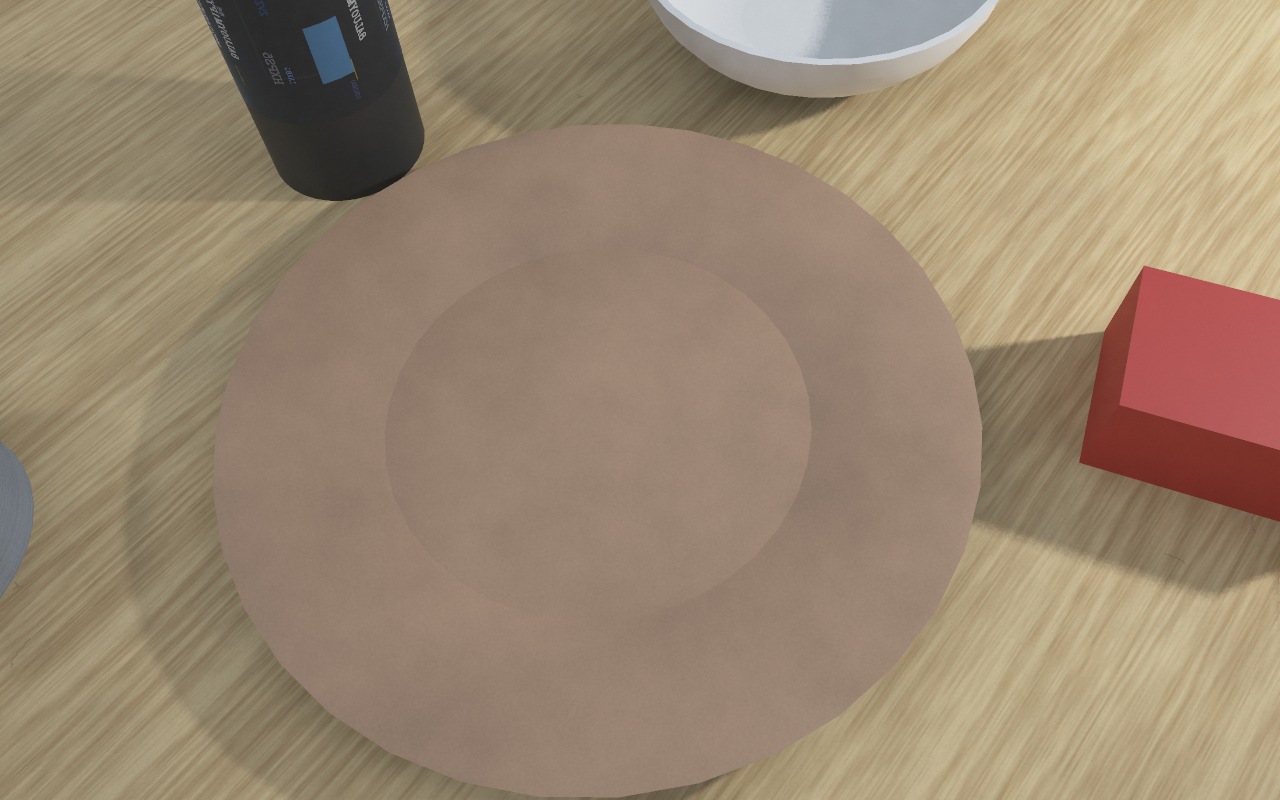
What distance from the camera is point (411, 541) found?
1.079 feet

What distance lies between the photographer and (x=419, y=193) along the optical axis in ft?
1.280

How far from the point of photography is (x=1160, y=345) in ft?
1.045

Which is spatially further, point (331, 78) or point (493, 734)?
point (331, 78)

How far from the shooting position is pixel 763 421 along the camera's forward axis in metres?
0.347

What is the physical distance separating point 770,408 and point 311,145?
189mm

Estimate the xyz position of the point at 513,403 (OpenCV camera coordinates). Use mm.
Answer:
(-42, 1, 354)

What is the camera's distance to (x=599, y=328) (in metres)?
0.368

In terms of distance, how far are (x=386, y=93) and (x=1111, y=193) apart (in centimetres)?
26.9

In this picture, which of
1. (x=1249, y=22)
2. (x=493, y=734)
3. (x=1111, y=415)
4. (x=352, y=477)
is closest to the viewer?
(x=493, y=734)

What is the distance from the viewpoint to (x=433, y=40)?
45.2 centimetres

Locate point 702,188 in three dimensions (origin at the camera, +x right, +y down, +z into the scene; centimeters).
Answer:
(2.3, -7.7, 38.9)

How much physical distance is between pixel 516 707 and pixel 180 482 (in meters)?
0.140

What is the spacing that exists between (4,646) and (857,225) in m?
0.306

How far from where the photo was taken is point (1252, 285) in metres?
0.373

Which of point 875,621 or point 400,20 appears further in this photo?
point 400,20

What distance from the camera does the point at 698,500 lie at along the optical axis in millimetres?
333
